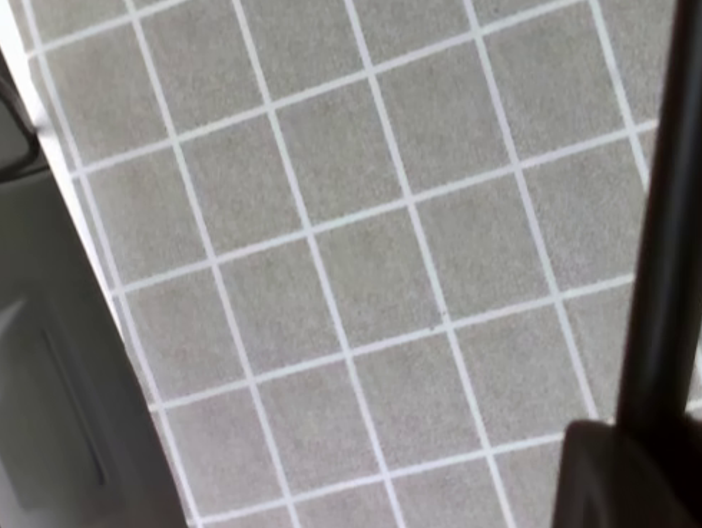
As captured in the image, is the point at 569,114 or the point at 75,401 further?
the point at 75,401

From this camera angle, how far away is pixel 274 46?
302 mm

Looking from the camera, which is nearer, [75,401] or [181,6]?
[181,6]

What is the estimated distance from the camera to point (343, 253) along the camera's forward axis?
0.311 m

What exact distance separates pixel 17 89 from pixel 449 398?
0.637 feet

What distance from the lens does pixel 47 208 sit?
566mm

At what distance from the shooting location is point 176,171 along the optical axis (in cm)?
31.2

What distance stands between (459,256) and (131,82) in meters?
0.132

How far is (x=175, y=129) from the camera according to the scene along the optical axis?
1.017 ft

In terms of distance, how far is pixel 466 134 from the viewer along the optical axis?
30.0 cm

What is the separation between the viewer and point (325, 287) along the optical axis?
12.34 inches

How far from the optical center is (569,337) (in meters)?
0.306

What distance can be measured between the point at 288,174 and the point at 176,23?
0.216 ft

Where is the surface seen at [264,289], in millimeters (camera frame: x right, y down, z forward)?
(-32, 9, 316)

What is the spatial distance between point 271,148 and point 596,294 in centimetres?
12.2

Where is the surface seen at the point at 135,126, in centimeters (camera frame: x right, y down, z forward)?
(-7.8, -5.0, 31.1)

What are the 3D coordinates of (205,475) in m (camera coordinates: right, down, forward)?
(-0.055, 0.080, 0.327)

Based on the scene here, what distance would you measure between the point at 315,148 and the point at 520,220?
0.075 metres

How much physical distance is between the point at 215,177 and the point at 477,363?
0.114 meters

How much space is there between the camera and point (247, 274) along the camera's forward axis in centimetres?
31.5
